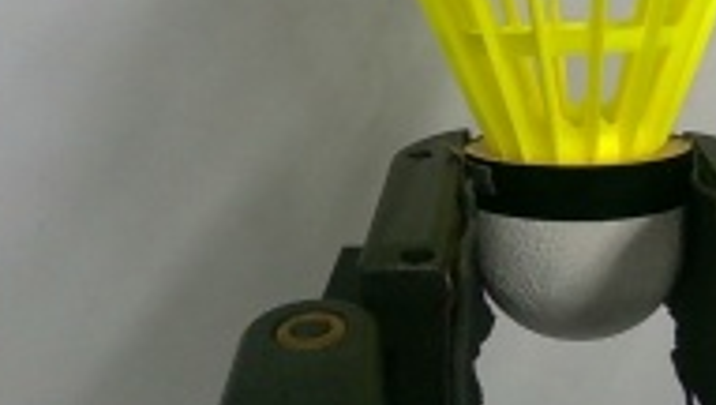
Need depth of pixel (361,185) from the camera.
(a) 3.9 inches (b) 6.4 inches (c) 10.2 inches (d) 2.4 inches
b
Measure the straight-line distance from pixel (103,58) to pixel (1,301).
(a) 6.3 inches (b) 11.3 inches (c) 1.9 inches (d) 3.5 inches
c
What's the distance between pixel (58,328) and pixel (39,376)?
0.4 inches
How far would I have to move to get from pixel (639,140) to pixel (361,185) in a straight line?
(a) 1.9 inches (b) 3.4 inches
b
